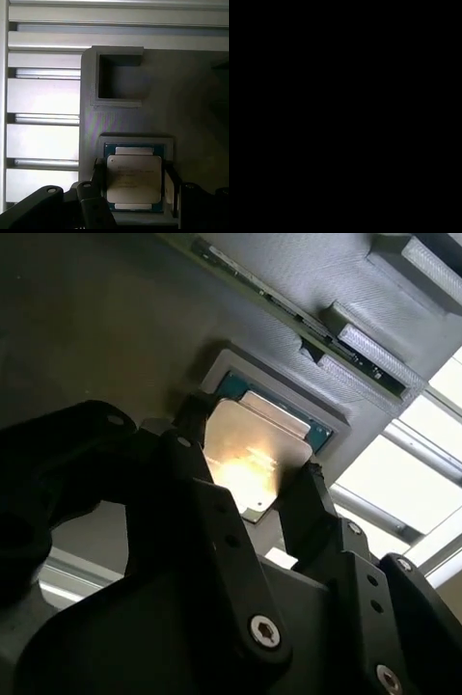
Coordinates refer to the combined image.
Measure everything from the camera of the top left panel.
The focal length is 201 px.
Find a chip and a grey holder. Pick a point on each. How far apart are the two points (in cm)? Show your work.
Chip: at (134, 177), depth ≈ 15.3 cm
Grey holder: at (194, 97), depth ≈ 16.4 cm
Difference across the image ≈ 8.0 cm
Depth difference = 16.4 - 15.3 = 1.1 cm
Distance = sqrt(difference across the image^2 + depth difference^2) = sqrt(8.0^2 + 1.1^2) = 8.1 cm
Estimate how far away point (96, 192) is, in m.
0.10
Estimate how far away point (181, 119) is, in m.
0.16
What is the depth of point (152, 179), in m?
0.15
